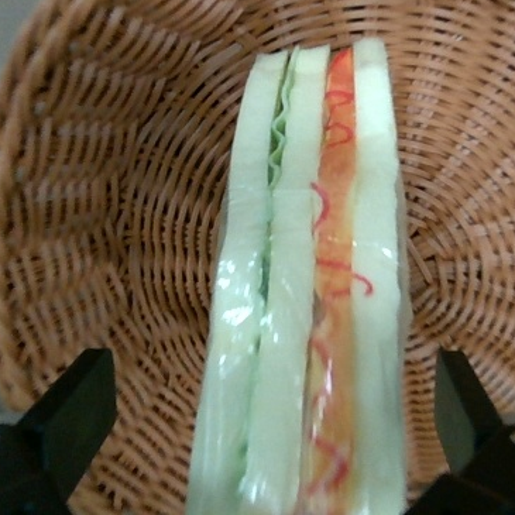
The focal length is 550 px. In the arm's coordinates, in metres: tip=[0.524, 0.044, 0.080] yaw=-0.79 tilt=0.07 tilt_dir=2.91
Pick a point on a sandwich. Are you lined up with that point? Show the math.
Sandwich: pixel (316, 304)
Where the gripper would land: (279, 358)
Gap right in the image ≈ 0.013 m
Gap up in the image ≈ 0.026 m
Image right, in the arm's axes = (cos(yaw), sin(yaw)) = (cos(-0.79), sin(-0.79)) = (0.704, -0.710)
Image up, in the arm's axes = (-sin(yaw), cos(yaw)) = (0.710, 0.704)
Move = gap right · image right + gap up · image up = 0.013 · (0.704, -0.710) + 0.026 · (0.710, 0.704) = (0.028, 0.009) m
New position = tip + move = (0.524, 0.044) + (0.028, 0.009) = (0.552, 0.053) m
Distance to move = √(0.028² + 0.009²) = 0.029 m
Lined up (within 0.02 m)? 0.029 ≥ 0.02, so no
